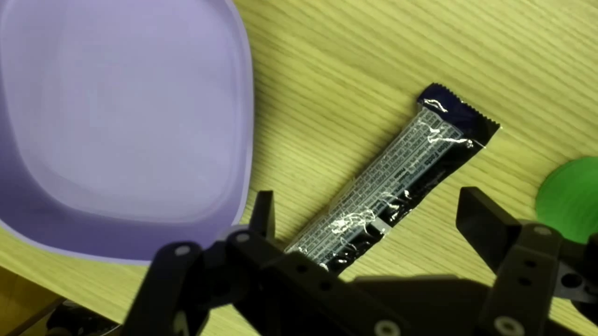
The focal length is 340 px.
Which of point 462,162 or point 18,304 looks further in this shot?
point 18,304

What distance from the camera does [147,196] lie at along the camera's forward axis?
0.771ft

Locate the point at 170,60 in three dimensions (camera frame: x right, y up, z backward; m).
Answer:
(-0.079, 0.062, -0.205)

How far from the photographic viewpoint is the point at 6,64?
21.5cm

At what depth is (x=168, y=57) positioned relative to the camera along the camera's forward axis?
20.5 centimetres

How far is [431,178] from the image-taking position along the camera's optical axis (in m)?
0.19

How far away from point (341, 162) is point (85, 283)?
22.0 centimetres

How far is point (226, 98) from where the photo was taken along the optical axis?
0.21 meters

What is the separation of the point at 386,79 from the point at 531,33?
0.08 m

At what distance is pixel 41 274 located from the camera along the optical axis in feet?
0.87

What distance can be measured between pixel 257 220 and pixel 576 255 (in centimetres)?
10.8

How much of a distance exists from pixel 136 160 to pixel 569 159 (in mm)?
269

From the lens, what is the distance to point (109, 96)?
0.709 feet

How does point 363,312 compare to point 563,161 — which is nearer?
point 363,312

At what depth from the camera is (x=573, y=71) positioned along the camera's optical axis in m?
0.19

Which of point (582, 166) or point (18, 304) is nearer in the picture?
point (582, 166)

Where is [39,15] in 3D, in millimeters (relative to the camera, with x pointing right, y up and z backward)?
(-156, 88, -202)

